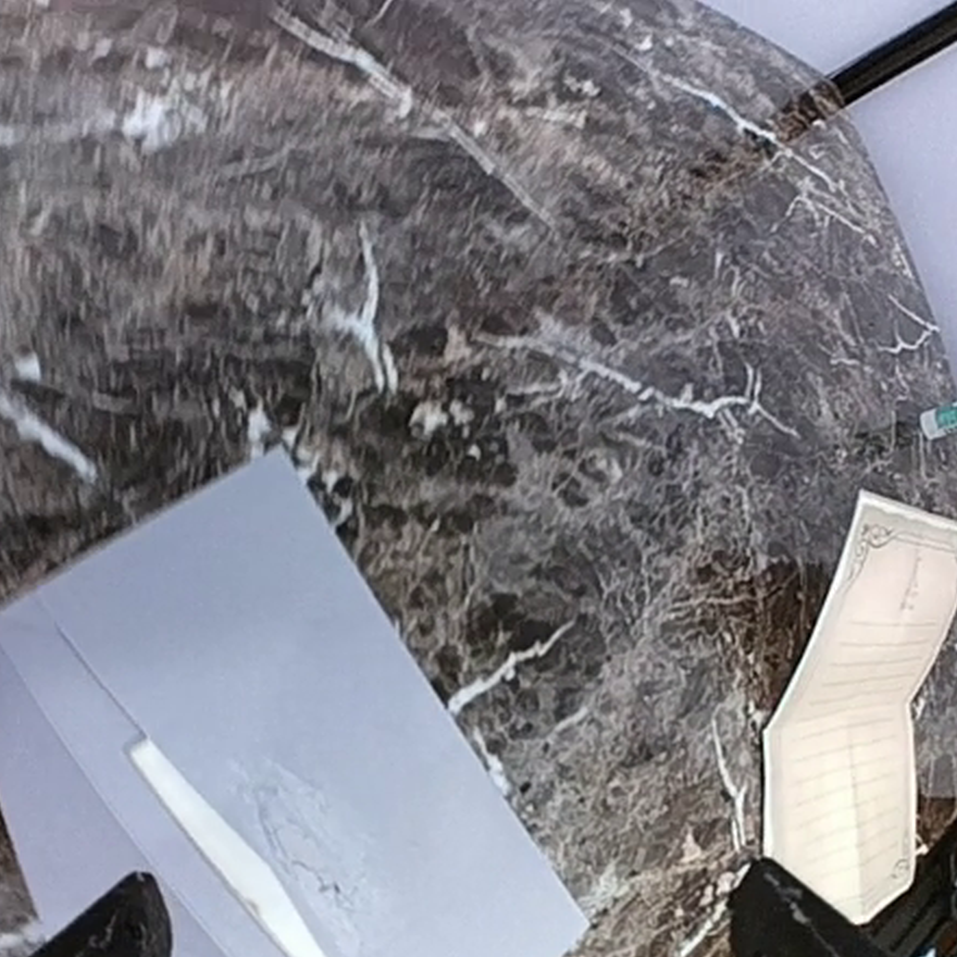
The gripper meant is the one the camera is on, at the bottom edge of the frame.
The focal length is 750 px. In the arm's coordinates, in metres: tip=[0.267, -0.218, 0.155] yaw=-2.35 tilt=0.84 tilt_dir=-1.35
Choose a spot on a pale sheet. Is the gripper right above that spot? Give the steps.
Pale sheet: pixel (838, 738)
Spot straight below the gripper: (214, 802)
Gap right in the image ≈ 0.343 m
Gap up in the image ≈ 0.000 m
Image right, in the arm's axes = (cos(yaw), sin(yaw)) = (cos(-2.35), sin(-2.35)) = (-0.703, -0.711)
Image up, in the arm's axes = (-sin(yaw), cos(yaw)) = (0.711, -0.703)
Move = gap right · image right + gap up · image up = 0.343 · (-0.703, -0.711) + 0.000 · (0.711, -0.703) = (-0.241, -0.244) m
Target = tip + move = (0.267, -0.218) + (-0.241, -0.244) = (0.026, -0.462) m
Length of the move = √((-0.241)² + (-0.244)²) = 0.343 m
Lined up (within 0.02 m)? 0.343 ≥ 0.02, so no
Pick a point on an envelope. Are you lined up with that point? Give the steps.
Envelope: pixel (220, 636)
Spot straight below the gripper: (214, 802)
Gap right in the image ≈ 0.001 m
Gap up in the image ≈ 0.052 m
Image right, in the arm's axes = (cos(yaw), sin(yaw)) = (cos(-2.35), sin(-2.35)) = (-0.703, -0.711)
Image up, in the arm's axes = (-sin(yaw), cos(yaw)) = (0.711, -0.703)
Move = gap right · image right + gap up · image up = 0.001 · (-0.703, -0.711) + 0.052 · (0.711, -0.703) = (0.036, -0.037) m
Target = tip + move = (0.267, -0.218) + (0.036, -0.037) = (0.303, -0.255) m
Length of the move = √(0.036² + (-0.037)²) = 0.052 m
Lined up (within 0.02 m)? 0.052 ≥ 0.02, so no
